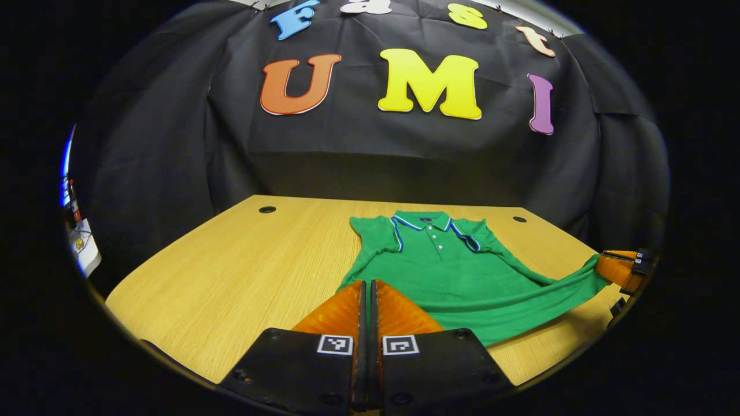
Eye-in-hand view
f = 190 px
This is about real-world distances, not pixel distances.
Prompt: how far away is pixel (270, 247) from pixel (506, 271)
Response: 41.1 centimeters

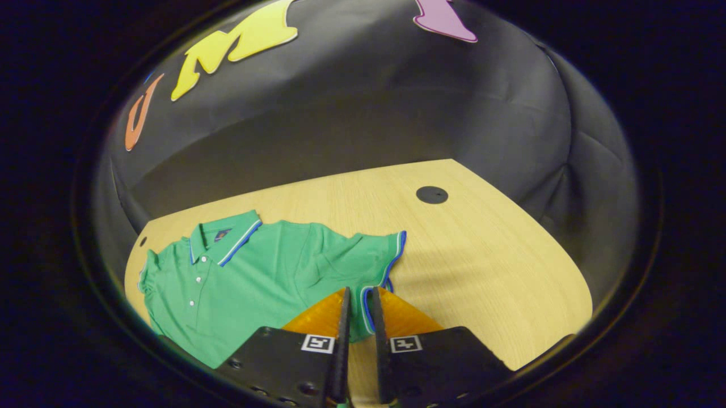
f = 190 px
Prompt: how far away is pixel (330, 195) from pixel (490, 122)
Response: 38.1 centimeters

